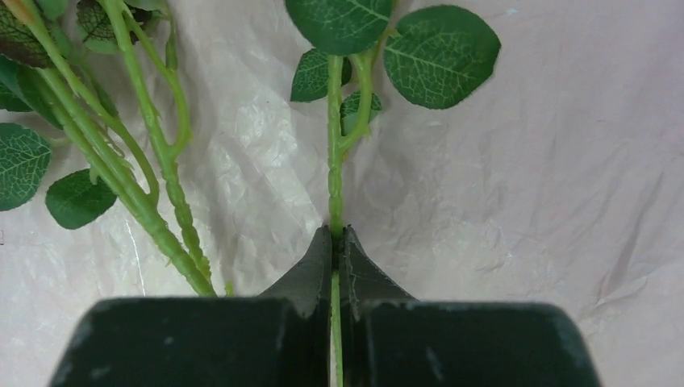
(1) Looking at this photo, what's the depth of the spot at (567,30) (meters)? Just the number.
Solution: 0.13
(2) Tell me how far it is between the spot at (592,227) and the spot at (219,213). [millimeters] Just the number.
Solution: 155
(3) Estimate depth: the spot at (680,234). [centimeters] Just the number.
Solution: 14
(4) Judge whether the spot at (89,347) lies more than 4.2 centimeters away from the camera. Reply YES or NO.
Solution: NO
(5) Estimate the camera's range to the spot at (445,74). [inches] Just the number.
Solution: 4
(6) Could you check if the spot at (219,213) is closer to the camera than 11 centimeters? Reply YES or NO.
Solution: NO
